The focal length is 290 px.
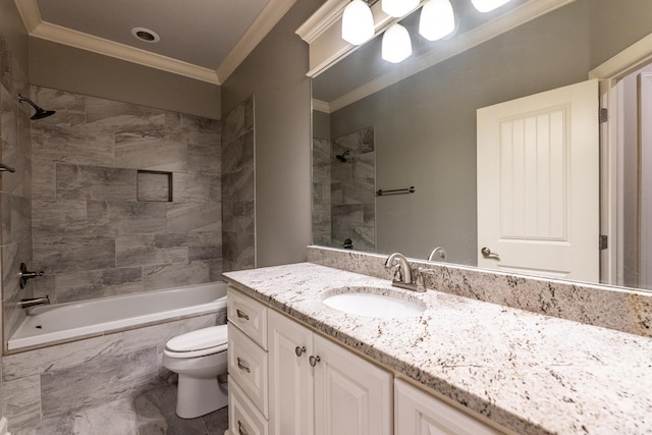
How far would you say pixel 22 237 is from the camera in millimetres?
2002

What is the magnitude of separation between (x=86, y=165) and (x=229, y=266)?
149cm

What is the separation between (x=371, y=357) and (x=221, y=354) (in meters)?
1.39

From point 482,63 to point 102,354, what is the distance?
8.44 feet

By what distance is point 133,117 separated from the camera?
263cm

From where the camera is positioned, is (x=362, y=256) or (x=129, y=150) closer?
(x=362, y=256)

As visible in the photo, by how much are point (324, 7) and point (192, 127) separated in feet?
6.46

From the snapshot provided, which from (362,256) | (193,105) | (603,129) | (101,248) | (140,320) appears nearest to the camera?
(603,129)

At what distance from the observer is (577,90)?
0.85 meters

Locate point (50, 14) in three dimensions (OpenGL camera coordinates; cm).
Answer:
(-200, 147, -210)

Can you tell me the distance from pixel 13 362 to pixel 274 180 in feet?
5.85

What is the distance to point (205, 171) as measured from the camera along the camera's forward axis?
9.97 feet

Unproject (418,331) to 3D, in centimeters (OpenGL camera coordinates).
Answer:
(23, -28, -71)

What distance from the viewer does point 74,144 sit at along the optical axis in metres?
2.39

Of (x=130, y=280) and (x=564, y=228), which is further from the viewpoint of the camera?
(x=130, y=280)

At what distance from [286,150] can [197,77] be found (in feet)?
5.48

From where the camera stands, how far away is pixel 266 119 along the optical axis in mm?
2230

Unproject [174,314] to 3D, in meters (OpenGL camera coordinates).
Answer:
(-1.08, -0.69, -2.07)

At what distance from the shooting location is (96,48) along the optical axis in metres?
2.43

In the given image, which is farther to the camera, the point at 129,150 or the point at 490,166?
the point at 129,150

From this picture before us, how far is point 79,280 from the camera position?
241 cm

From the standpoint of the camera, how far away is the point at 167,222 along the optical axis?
9.27ft

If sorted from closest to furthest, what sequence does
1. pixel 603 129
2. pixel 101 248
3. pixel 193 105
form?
pixel 603 129 < pixel 101 248 < pixel 193 105
